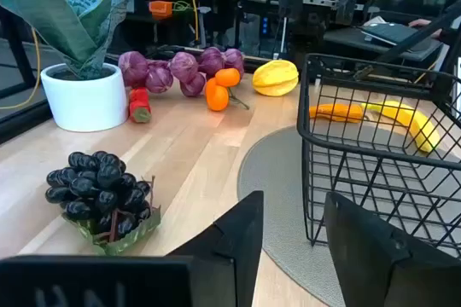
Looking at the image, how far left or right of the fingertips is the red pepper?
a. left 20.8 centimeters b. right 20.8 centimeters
a
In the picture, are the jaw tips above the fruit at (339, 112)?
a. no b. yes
a
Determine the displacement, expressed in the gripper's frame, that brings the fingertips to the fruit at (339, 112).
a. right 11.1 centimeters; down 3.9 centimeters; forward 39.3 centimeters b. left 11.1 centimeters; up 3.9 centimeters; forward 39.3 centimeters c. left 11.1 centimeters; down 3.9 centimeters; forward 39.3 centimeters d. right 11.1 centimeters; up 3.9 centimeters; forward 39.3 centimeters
a
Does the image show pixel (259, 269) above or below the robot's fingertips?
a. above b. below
b
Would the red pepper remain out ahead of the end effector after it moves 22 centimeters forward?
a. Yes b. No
a
